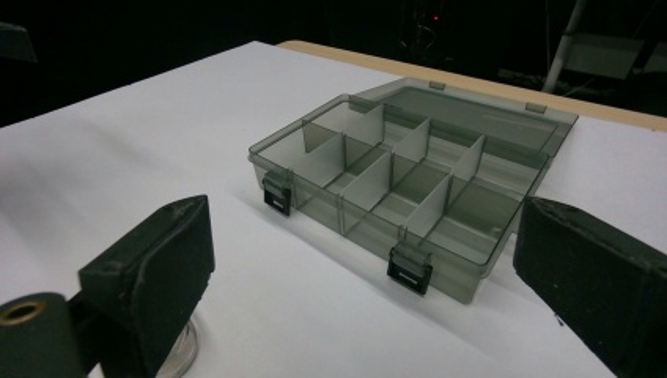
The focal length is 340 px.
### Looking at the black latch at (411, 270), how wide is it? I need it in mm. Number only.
27

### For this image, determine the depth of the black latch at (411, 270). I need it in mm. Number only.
205

